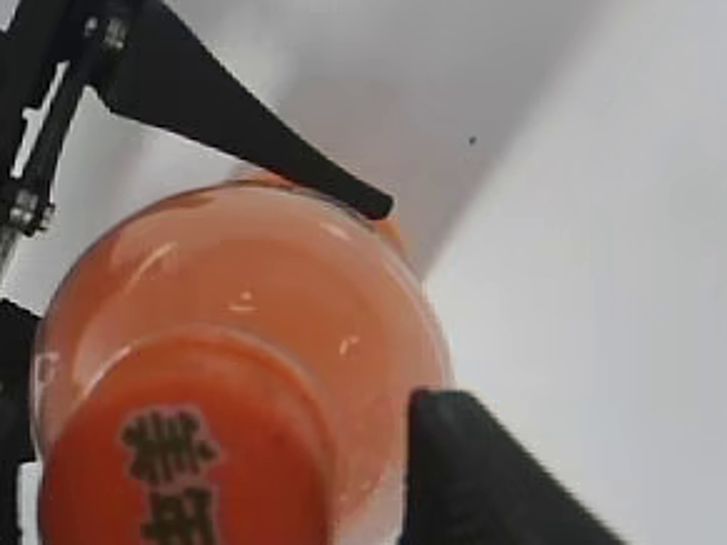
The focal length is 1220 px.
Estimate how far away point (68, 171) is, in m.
0.36
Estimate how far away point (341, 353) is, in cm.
15.5
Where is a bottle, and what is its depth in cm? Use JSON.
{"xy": [238, 343], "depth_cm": 13.0}
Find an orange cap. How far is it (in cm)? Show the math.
Position in the image: (183, 506)
Edge pixels: (41, 490), (328, 500)
Size in the image = √((328 − 41)² + (500 − 490)²) = 287 px
True size ≈ 2.9 cm
Distance = focal length × true size / size in the image = 1220 × 2.9 / 287 = 12.3 cm
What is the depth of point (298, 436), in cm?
12.2
